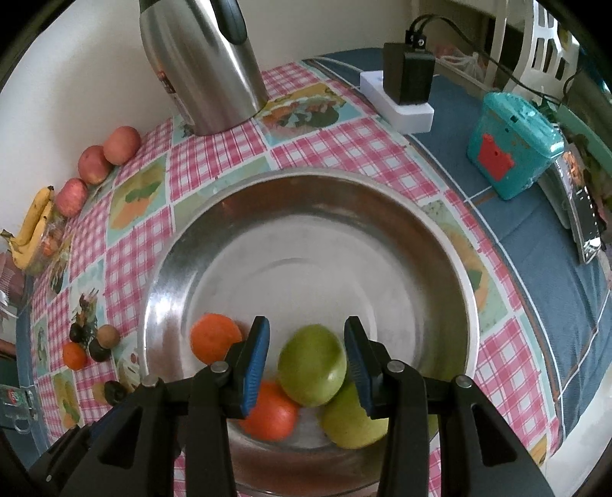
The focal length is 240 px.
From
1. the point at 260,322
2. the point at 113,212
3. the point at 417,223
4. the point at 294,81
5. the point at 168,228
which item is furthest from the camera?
the point at 294,81

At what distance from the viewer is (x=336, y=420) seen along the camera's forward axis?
0.106 metres

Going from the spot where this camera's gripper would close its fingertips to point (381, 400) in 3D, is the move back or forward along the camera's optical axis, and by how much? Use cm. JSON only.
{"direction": "back", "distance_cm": 6.4}

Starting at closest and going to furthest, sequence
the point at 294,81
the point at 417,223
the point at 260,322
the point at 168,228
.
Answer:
the point at 260,322
the point at 417,223
the point at 168,228
the point at 294,81

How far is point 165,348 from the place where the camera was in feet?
0.494

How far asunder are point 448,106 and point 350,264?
0.272 metres

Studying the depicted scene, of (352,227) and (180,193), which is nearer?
(352,227)

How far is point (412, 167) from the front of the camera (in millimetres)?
189

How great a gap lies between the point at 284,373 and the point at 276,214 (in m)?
0.118

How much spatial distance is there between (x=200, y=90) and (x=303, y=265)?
0.239 metres

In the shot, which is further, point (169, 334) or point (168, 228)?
point (168, 228)

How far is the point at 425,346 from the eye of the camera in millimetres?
132

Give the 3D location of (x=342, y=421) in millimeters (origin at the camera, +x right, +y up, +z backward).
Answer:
(20, -85, -104)

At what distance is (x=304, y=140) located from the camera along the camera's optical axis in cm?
22.1

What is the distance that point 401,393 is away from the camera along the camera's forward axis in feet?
0.203

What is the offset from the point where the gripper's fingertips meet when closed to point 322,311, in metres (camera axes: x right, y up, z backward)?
(0.011, 0.003, -0.030)

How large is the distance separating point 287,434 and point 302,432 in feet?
0.078

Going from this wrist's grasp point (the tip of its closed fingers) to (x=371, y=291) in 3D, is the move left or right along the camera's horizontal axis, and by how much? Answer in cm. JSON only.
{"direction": "right", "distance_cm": 4.5}

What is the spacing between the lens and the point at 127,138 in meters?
0.266

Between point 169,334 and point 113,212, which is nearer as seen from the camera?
point 169,334

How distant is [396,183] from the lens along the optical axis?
185 mm

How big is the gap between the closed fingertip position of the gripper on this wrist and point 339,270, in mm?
54

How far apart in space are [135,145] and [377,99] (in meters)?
0.383

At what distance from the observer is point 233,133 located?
252 millimetres

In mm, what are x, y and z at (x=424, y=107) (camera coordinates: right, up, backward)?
(127, 165, -184)

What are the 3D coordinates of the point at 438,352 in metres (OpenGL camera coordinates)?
(0.085, -0.057, -0.124)

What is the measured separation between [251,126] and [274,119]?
3.0 centimetres
